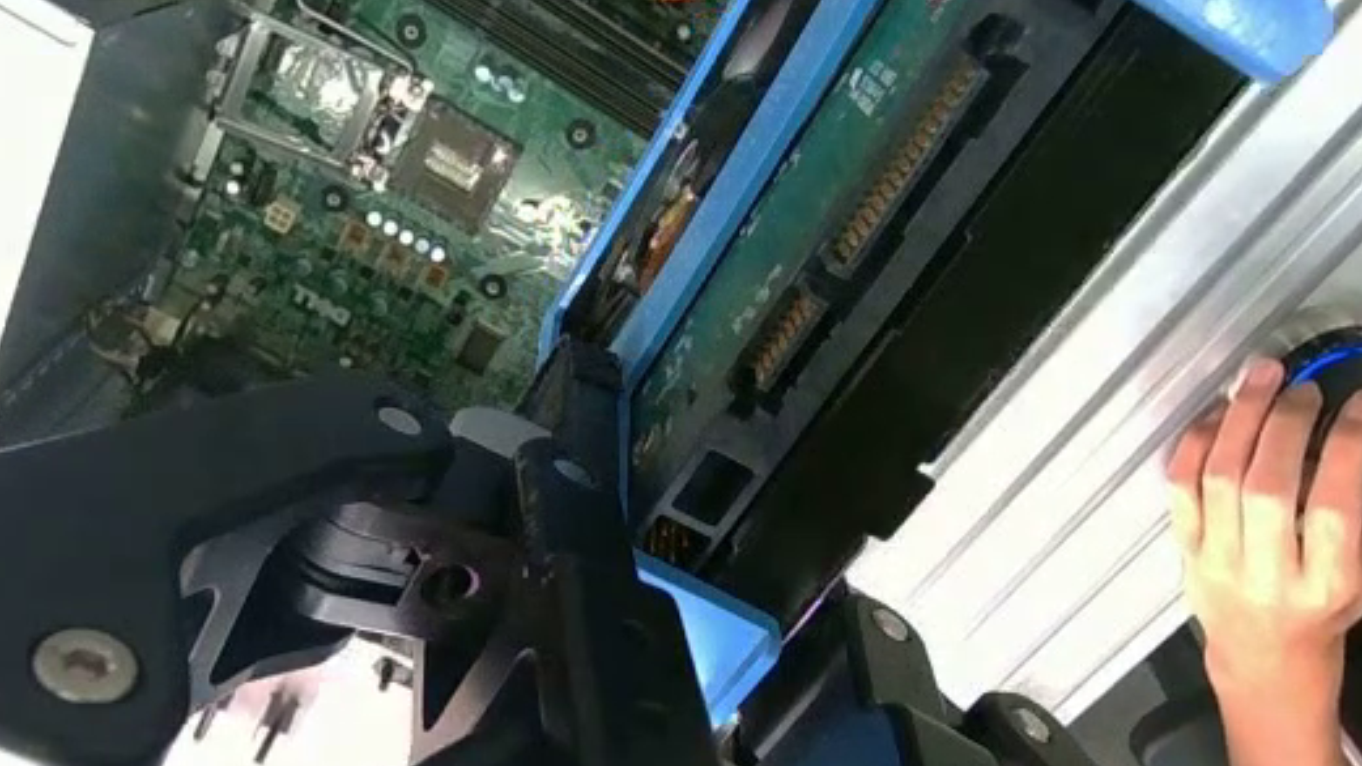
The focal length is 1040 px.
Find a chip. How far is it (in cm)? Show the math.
Location: (458, 163)
Edge pixels: (408, 139), (501, 193)
Apparent size = √((501 − 408)² + (193 − 139)²) = 108 px
Real size ≈ 4.2 cm
Distance = focal length × real size / apparent size = 1040 × 4.2 / 108 = 40.4 cm
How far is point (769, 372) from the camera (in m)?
0.123
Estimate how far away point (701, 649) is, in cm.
12.9
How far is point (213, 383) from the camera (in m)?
0.395
